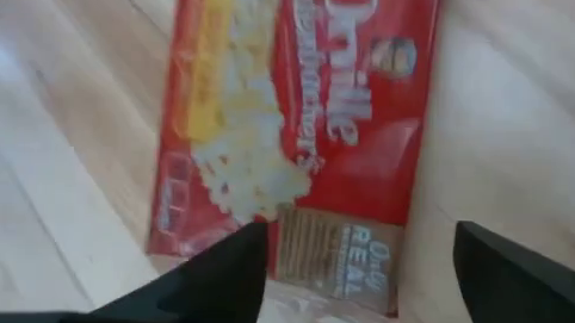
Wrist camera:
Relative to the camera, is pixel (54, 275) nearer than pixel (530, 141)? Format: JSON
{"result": false}
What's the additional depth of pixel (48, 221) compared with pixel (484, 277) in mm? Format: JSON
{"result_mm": 151}
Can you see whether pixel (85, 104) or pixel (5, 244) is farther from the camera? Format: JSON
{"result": "pixel (5, 244)"}
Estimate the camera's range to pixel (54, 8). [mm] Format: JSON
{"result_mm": 238}
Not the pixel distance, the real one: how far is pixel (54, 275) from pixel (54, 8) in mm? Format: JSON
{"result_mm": 153}
